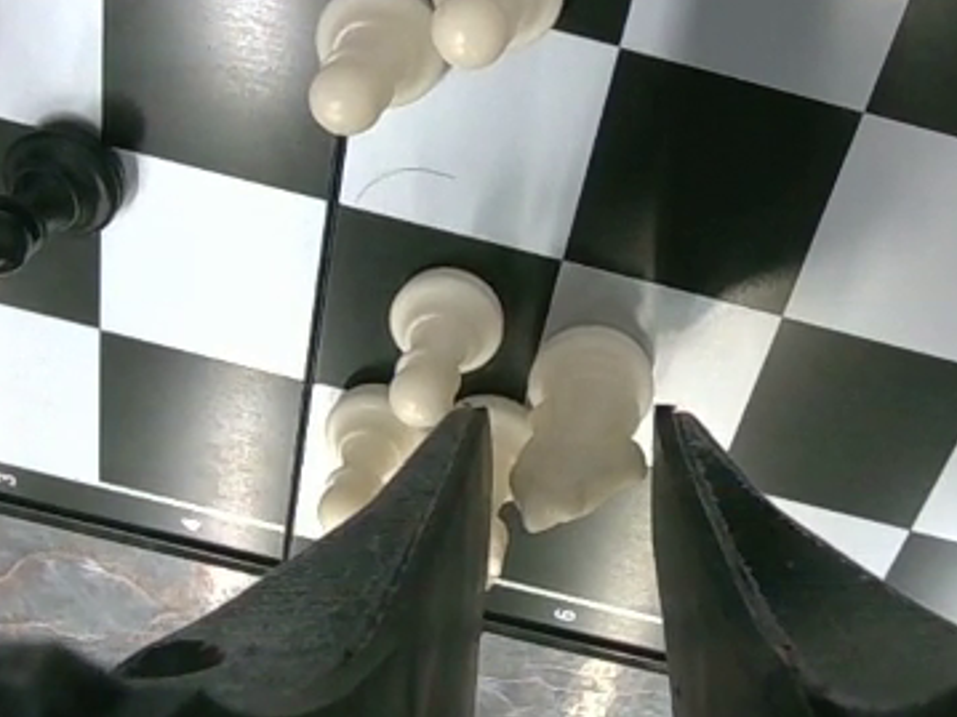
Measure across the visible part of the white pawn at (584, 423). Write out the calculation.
Physical size ~ 2.7 cm
Opposite edges: (573, 518), (597, 327)
Size in the image = sqrt((597 - 573)**2 + (518 - 327)**2) = 193 px
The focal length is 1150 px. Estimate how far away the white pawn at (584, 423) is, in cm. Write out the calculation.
Distance from the camera = focal length * physical size / size in the image = 1150 * 2.7 / 193 = 16.1 cm
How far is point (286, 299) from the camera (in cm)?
16.6
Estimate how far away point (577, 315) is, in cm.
16.3
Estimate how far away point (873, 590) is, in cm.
8.8
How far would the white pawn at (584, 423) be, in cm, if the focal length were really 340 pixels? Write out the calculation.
Distance from the camera = focal length * physical size / size in the image = 340 * 2.7 / 193 = 4.8 cm
